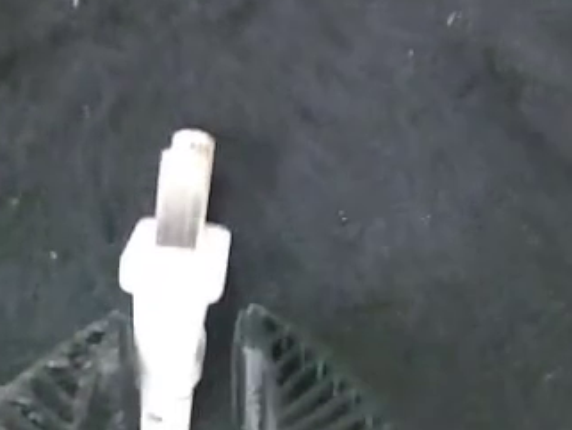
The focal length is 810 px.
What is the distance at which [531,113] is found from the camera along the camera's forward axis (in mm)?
135

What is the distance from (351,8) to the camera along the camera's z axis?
129mm

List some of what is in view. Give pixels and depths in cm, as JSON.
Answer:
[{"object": "plug", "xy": [173, 309], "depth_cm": 10.9}]

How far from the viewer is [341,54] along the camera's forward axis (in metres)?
0.130

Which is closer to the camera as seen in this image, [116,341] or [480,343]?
[116,341]

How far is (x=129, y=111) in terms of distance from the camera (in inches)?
4.96

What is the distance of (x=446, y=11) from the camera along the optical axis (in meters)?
0.132

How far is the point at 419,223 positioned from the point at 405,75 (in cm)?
2.4

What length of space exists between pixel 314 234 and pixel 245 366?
0.027m

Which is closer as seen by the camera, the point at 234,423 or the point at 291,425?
the point at 291,425

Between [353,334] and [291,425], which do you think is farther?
[353,334]

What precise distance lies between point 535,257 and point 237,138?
5.3 cm

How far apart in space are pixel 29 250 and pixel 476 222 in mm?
73

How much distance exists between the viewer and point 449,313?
0.449ft

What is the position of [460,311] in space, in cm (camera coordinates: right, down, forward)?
(2.9, 1.6, 13.7)

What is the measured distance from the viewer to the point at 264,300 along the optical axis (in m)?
0.132

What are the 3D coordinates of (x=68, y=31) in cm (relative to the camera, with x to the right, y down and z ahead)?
(-3.4, -2.8, 12.4)

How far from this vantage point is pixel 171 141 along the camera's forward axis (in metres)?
0.127
